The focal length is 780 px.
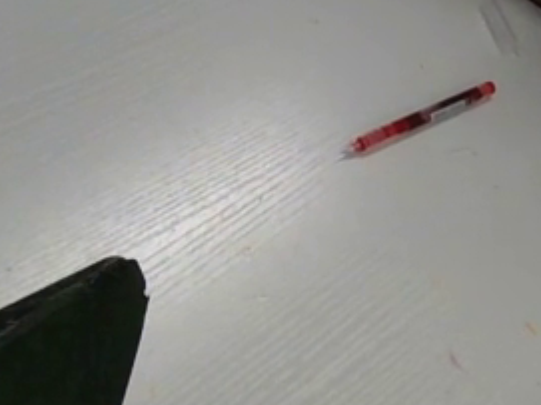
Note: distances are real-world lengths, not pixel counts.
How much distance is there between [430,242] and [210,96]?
0.490 ft

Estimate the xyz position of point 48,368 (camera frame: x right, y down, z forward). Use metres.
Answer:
(-0.031, 0.024, 0.119)

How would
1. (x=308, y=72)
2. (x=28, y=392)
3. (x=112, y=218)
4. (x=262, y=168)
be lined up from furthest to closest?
(x=308, y=72) > (x=262, y=168) > (x=112, y=218) > (x=28, y=392)

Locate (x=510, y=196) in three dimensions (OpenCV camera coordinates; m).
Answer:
(0.148, -0.004, 0.468)

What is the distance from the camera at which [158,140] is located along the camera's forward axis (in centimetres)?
43.2

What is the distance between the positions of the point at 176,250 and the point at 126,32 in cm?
13.3

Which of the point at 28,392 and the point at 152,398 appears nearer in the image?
the point at 28,392

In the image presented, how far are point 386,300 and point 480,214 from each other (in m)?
0.087

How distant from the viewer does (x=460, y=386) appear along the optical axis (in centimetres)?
40.9

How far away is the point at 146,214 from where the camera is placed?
412mm

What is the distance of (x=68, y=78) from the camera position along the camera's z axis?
435mm

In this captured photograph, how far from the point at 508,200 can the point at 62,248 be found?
0.255 m

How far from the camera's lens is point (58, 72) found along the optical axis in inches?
17.16

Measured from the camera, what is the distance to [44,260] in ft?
1.284

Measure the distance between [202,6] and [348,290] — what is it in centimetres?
19.1

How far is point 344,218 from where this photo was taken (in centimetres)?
43.6

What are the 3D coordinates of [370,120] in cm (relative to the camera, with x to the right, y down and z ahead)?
(6.0, -4.9, 46.8)

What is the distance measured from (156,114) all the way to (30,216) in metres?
0.085

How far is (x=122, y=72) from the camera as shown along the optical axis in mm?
445

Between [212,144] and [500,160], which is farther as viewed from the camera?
[500,160]

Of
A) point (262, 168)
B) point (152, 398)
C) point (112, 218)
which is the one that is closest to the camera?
point (152, 398)

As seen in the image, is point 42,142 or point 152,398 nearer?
point 152,398

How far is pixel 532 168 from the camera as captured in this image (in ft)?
1.581
